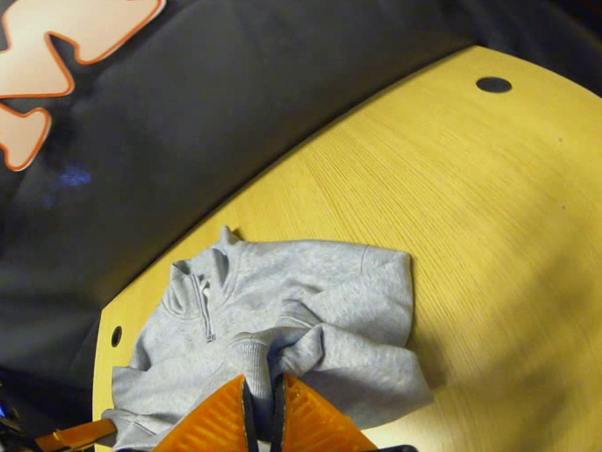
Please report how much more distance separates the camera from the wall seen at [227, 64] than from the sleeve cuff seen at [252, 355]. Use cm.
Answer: 20.6
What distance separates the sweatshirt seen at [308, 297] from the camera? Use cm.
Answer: 25.7
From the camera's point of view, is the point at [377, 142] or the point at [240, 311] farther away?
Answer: point at [377, 142]
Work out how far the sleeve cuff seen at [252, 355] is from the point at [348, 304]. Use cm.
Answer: 12.0
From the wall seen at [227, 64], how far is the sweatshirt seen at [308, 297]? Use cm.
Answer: 35.6
